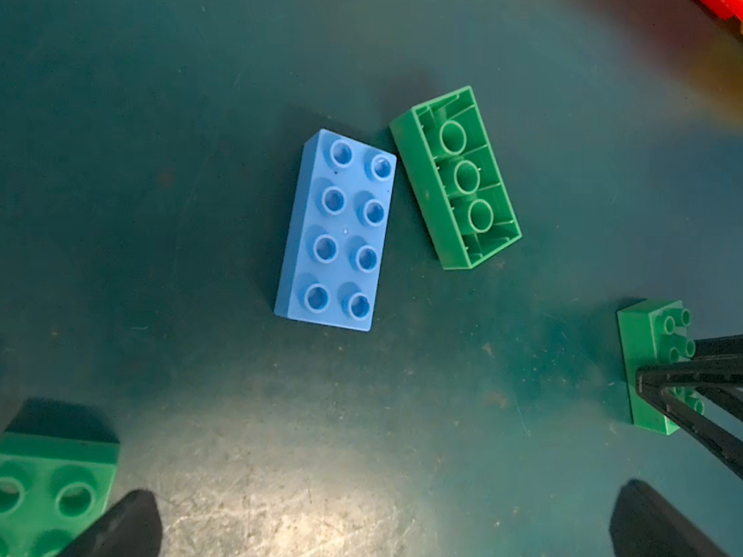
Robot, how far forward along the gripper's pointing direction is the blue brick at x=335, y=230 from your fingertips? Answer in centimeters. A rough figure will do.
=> 8 centimeters.
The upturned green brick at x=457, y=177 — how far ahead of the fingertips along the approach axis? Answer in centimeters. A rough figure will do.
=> 12 centimeters.
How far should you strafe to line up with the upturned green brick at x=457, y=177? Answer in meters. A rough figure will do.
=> 0.04 meters to the right.
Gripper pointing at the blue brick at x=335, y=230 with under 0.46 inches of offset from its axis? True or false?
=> False.
